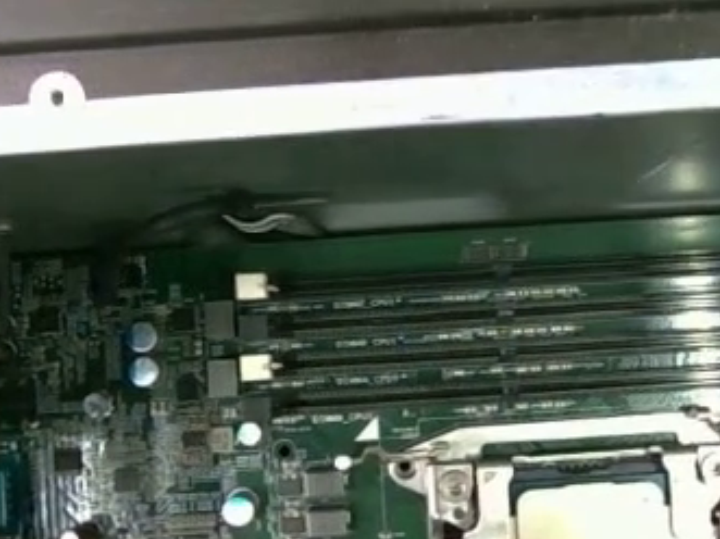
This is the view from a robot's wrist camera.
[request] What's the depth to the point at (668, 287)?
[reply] 0.228 meters
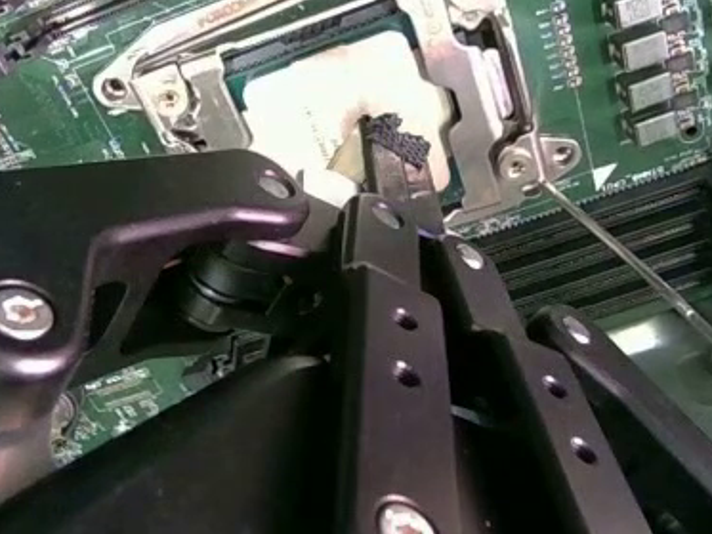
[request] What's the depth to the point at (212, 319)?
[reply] 0.111 meters
